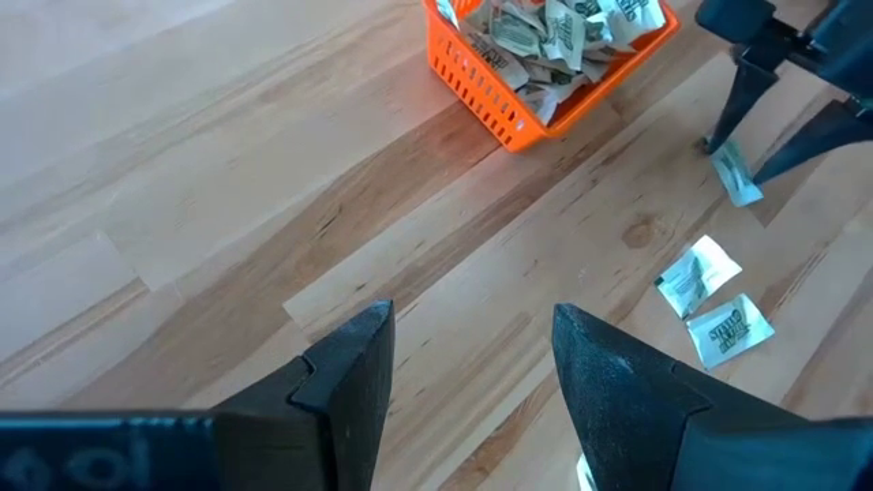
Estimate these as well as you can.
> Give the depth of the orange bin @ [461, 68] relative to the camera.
27.5 cm.
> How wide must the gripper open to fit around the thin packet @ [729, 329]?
3.6 cm.
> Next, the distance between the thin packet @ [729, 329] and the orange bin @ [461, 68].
26.1 cm.
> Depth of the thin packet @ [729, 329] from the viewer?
31.4 cm.
